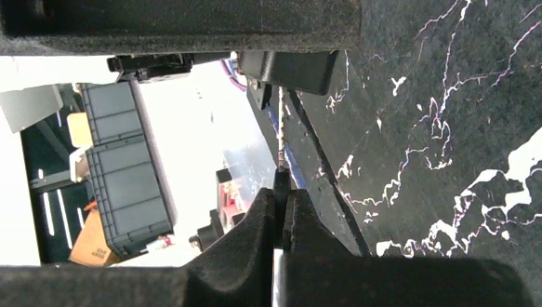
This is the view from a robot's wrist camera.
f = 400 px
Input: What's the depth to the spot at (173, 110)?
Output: 2.54 m.
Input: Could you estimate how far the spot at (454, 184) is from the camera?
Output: 0.19 m.
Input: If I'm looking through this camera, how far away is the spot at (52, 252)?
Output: 2.54 m.
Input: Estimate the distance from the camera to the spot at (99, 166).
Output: 2.42 m.
